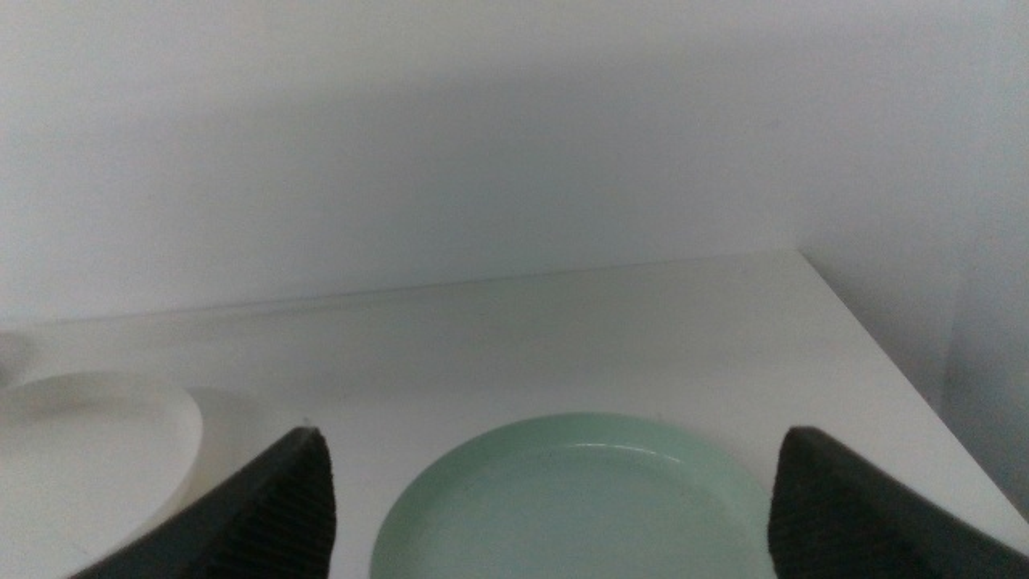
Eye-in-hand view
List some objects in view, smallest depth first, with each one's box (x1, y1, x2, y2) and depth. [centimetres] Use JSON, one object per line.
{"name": "light green plate", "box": [371, 413, 775, 579], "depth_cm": 37.8}
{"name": "white plate", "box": [0, 373, 203, 577], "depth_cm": 46.1}

